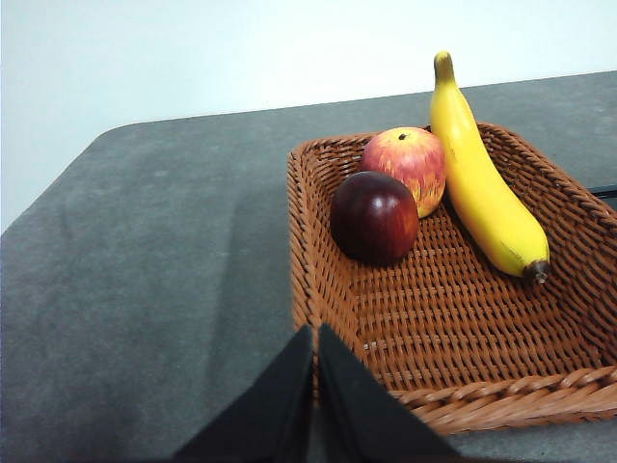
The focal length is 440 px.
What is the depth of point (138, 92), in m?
0.675
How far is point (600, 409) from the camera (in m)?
0.168
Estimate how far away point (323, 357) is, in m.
0.102
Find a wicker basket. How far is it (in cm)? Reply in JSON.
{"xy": [463, 338], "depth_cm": 26.2}
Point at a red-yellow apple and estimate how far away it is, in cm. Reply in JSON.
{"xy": [407, 167], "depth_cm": 33.1}
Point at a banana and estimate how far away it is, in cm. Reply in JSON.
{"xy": [482, 184], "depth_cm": 33.1}
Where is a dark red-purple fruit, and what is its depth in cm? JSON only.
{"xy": [375, 217], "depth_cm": 29.5}
